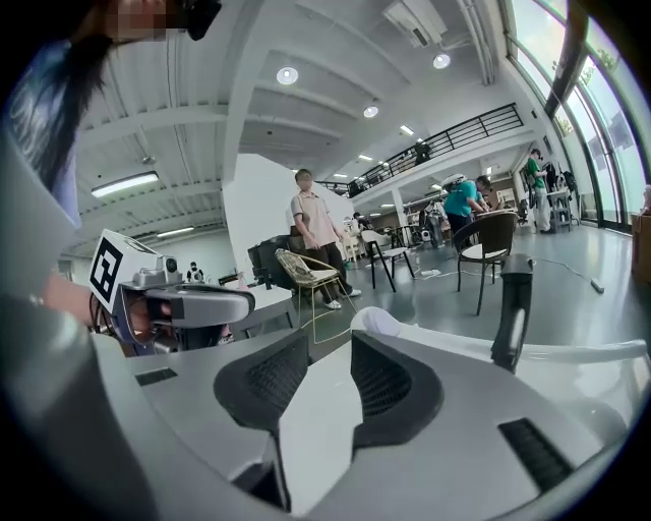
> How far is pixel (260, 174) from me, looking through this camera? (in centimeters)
Looks like 341.9 cm.
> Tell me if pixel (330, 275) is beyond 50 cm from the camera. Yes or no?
yes
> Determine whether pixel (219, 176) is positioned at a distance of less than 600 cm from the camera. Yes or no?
yes
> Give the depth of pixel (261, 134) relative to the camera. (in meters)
5.000 m from the camera.
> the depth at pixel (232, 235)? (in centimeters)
I'd estimate 254.3 cm.
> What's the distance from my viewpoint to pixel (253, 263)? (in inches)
It's about 109.2 in away.
